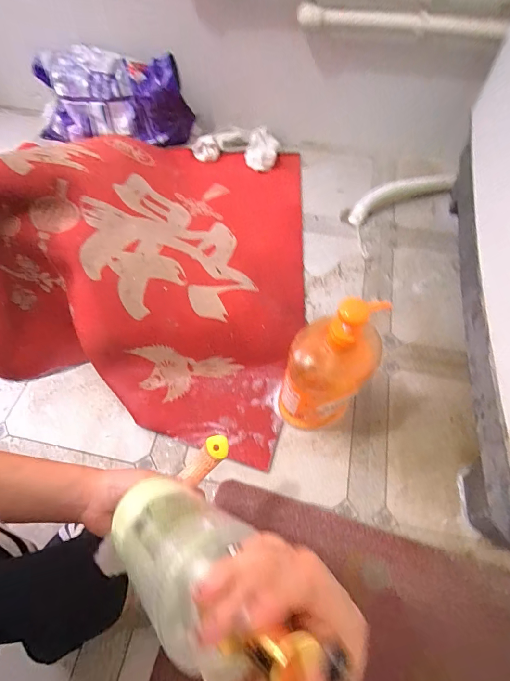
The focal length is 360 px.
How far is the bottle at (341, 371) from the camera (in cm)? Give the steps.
Edges: (350, 296), (317, 429)
Real size ~ 18.0 cm
Apparent size = sqrt((350 - 317)**2 + (429 - 296)**2) = 137 px
Depth = focal length * real size / apparent size = 360 * 18.0 / 137 = 47.3 cm
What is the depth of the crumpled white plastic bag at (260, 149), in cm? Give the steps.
Edges: (262, 126), (262, 172)
Real size ~ 11.4 cm
Apparent size = 172 - 126 = 46 px
Depth = focal length * real size / apparent size = 360 * 11.4 / 46 = 89.2 cm
